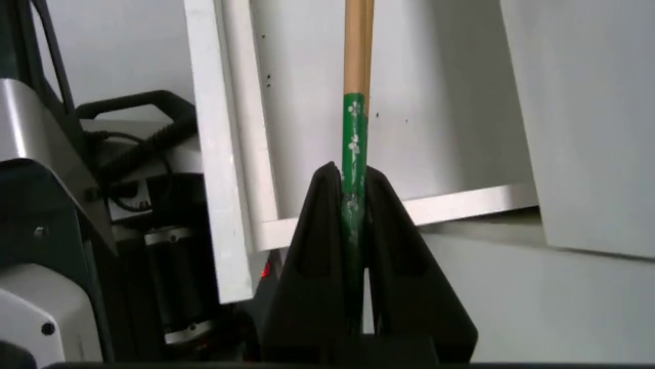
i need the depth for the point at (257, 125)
Close to 21.8 centimeters.

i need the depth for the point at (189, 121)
Close to 48.5 centimeters.

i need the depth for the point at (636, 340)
Close to 14.3 centimeters.

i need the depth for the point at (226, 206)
Close to 18.7 centimeters.

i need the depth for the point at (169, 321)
Close to 48.6 centimeters.

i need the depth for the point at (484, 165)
Close to 35.8 centimeters.

